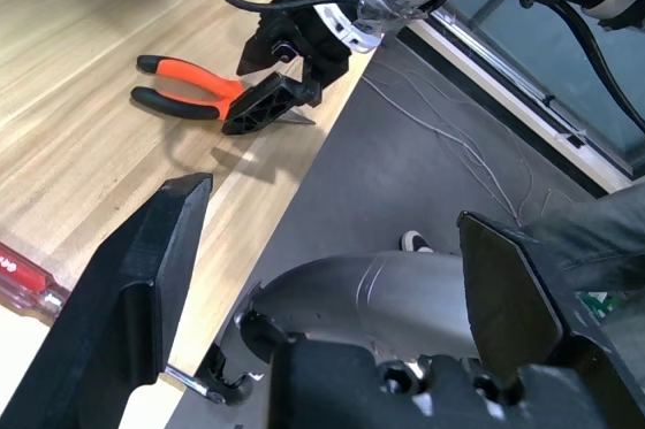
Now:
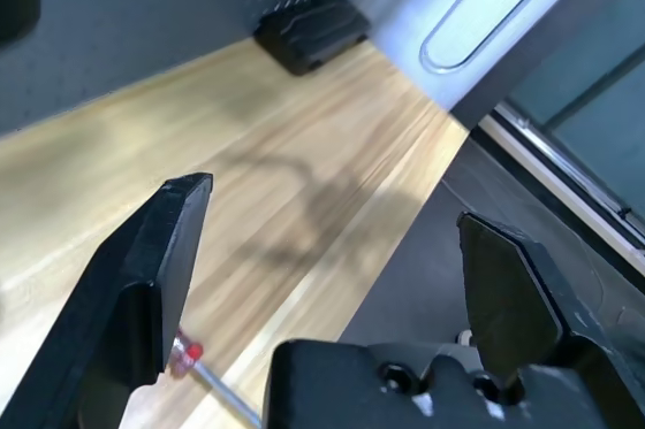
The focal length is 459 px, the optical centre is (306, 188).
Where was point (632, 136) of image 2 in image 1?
[554, 22]
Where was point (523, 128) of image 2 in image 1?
[450, 24]
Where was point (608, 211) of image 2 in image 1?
[534, 99]
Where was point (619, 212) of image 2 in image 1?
[543, 100]
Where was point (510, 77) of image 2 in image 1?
out of view
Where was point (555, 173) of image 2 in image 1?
[484, 68]
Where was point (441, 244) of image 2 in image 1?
[378, 151]
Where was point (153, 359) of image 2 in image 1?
on the gripper
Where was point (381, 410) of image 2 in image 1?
on the gripper
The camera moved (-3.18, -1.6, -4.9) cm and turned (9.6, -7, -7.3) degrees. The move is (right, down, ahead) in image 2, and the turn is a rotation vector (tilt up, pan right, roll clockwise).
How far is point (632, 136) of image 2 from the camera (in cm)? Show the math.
In image 1: (554, 22)
Lens distortion: too large to triangulate
Estimated depth ≈ 195.4 cm
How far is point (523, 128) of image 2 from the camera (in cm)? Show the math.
In image 1: (450, 24)
Lens distortion: small
Corrected for the turn = (450, 24) rotated by (-9.6, 7, 7.3) degrees = (522, 124)
Parallax in y = 124 - 128 = -4 px, too small to triangulate
Estimated depth ≈ 205.7 cm
